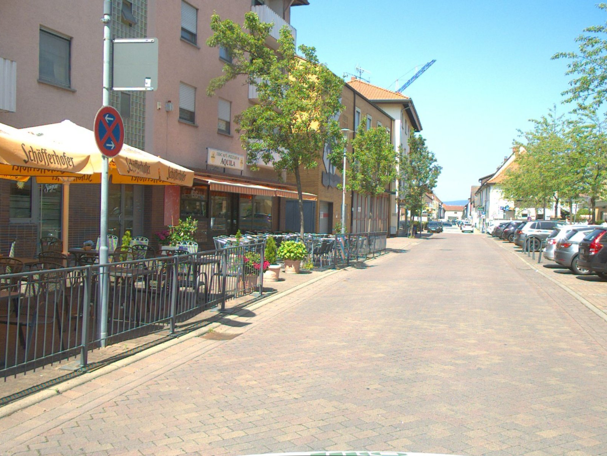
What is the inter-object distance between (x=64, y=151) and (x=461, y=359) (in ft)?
16.7

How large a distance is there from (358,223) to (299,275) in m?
29.2

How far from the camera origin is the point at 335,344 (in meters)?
7.89

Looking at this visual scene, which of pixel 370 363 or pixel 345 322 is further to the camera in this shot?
pixel 345 322

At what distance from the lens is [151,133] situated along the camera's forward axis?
20.8 m

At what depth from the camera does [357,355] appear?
718 cm

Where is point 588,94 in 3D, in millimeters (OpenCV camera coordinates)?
(9690, -4343, 20493)

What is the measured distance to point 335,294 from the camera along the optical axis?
13.0m

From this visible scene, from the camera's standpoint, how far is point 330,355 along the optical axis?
721cm

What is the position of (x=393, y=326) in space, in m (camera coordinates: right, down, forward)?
(1.32, 1.38, 8.96)

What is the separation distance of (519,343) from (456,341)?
0.84m

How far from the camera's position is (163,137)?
2135 centimetres

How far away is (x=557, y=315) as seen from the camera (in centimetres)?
1066

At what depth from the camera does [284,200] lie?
31838 mm

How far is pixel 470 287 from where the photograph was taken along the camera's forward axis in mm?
14478

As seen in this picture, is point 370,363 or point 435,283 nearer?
point 370,363

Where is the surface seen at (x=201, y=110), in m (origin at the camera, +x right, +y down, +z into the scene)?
(-3.92, -4.31, 23.64)

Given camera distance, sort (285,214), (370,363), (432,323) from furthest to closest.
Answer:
(285,214) > (432,323) > (370,363)

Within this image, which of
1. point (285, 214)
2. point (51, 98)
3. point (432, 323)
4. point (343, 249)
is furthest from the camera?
point (285, 214)

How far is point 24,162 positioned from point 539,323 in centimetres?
780

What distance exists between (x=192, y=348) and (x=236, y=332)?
120 centimetres

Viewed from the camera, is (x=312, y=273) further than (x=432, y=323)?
Yes

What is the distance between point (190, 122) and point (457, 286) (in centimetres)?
1287
